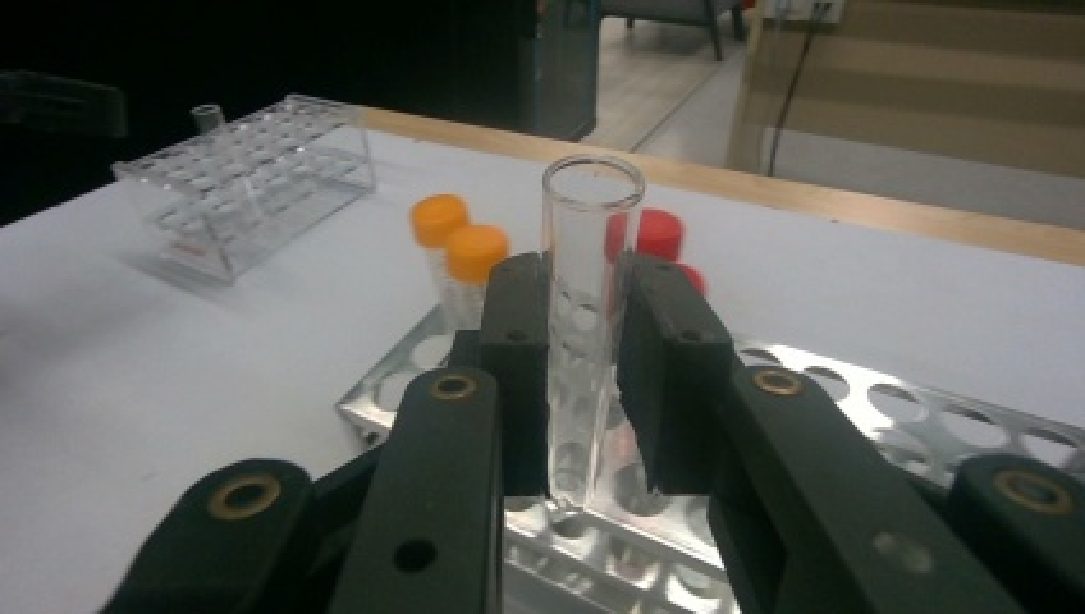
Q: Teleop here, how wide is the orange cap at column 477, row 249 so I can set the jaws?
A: 1.8 cm
